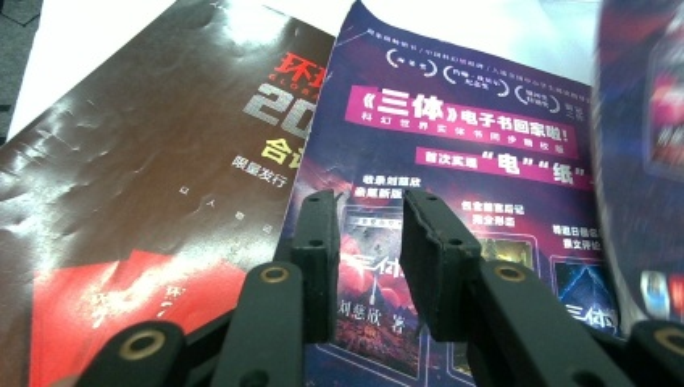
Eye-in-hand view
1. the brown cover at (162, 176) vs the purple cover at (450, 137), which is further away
purple cover
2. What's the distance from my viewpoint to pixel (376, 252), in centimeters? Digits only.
14.2
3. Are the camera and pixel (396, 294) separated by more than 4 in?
Yep
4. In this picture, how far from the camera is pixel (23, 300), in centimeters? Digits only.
11.6
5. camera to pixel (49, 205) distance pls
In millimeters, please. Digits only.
130
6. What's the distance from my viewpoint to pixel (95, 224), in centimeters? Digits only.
13.1
